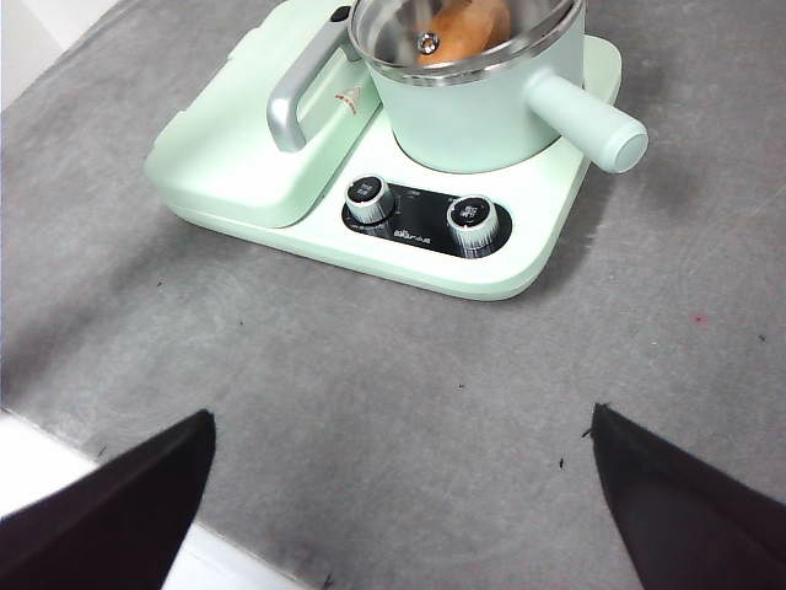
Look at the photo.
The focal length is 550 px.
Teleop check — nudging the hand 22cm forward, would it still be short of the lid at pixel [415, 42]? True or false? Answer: True
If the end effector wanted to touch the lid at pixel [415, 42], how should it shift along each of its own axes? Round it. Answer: Right: 1cm, up: 10cm, forward: 34cm
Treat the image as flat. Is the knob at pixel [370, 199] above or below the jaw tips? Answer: Above
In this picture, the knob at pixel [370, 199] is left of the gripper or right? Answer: Left
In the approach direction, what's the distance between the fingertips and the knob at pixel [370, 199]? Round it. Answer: 30cm
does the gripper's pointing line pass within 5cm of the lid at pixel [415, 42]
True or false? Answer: False
